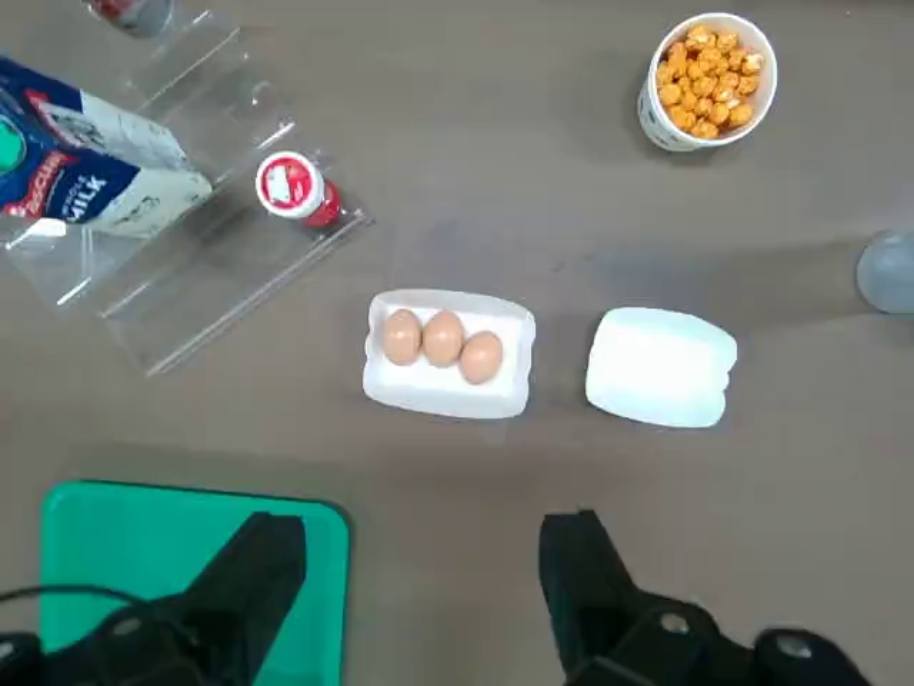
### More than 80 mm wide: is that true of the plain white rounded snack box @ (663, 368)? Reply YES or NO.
YES

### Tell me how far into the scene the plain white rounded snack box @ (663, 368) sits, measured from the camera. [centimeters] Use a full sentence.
Relative to the camera, the plain white rounded snack box @ (663, 368) sits at a depth of 58.2 cm.

